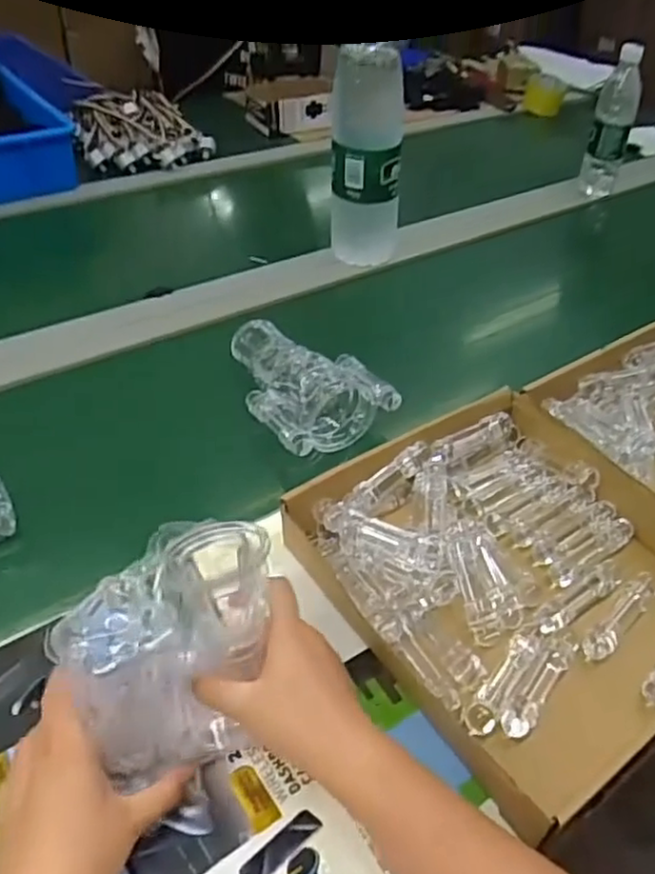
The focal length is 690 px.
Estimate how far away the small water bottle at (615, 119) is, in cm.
117.3
